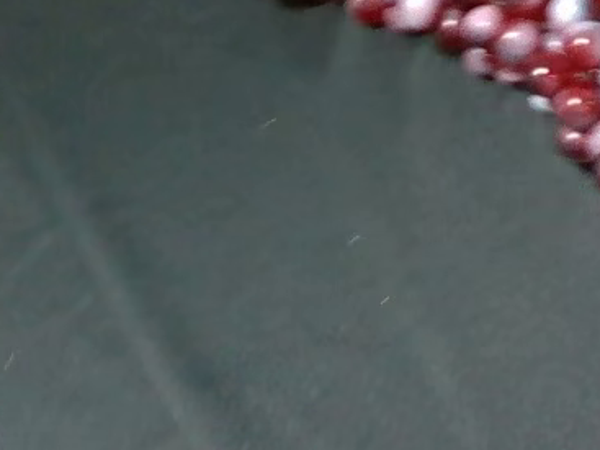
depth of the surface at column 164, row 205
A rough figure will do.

Roughly 451 millimetres.

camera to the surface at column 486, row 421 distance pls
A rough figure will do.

Roughly 386 millimetres.

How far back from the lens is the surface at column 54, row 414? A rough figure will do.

Roughly 425 millimetres.

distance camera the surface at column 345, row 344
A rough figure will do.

Roughly 409 millimetres.

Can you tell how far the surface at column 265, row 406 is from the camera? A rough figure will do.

Roughly 407 millimetres.

